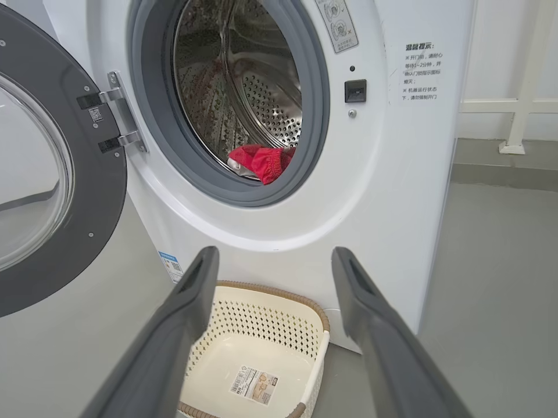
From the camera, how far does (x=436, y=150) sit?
0.271 meters

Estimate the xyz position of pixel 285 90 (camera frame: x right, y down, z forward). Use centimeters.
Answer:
(1.5, -27.7, 67.0)

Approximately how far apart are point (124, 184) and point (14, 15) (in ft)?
0.884

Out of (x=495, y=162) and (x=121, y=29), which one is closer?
(x=121, y=29)

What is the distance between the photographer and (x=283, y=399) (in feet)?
1.532

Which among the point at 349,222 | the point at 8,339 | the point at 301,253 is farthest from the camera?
the point at 8,339

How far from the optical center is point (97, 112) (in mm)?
429

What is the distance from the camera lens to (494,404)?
42.0 cm

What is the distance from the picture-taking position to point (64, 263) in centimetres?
45.2

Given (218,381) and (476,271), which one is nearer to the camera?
(218,381)

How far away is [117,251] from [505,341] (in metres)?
1.023

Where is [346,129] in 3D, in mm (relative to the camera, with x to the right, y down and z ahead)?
(75, -88, 322)

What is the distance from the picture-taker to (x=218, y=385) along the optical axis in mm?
503

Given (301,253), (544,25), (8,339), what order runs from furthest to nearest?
1. (544,25)
2. (8,339)
3. (301,253)

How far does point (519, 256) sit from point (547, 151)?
49.6 centimetres

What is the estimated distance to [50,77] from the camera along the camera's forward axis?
370 millimetres

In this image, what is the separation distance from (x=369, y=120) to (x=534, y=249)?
64.9cm

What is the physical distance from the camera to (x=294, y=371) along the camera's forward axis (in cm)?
50.6

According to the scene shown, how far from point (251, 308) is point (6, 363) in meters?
0.577

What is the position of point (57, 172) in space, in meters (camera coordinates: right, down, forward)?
(-0.341, -0.057, 0.415)

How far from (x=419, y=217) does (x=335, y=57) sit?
0.190 meters

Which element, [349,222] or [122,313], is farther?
[122,313]

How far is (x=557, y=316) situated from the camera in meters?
0.523
